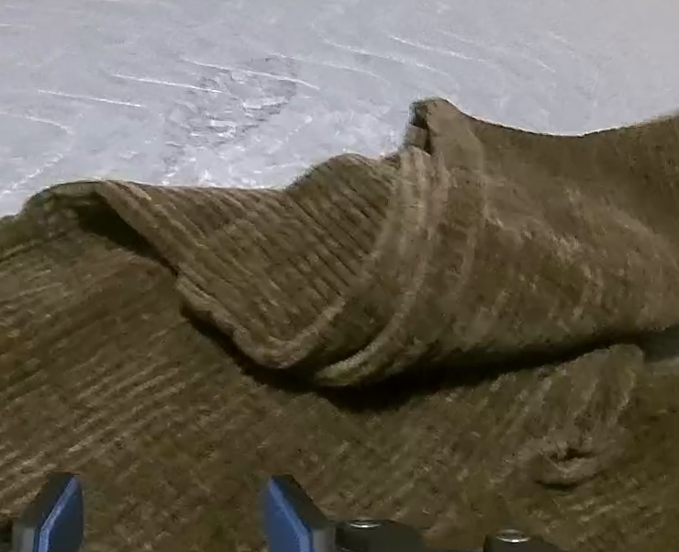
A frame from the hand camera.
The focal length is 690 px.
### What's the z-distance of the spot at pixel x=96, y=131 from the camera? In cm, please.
38.4

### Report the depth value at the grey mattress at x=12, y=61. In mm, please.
433

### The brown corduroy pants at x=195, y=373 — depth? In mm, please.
239

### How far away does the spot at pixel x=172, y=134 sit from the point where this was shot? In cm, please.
39.1

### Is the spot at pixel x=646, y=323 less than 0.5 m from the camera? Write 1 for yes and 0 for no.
1

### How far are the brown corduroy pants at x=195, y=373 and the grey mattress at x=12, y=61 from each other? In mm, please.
326

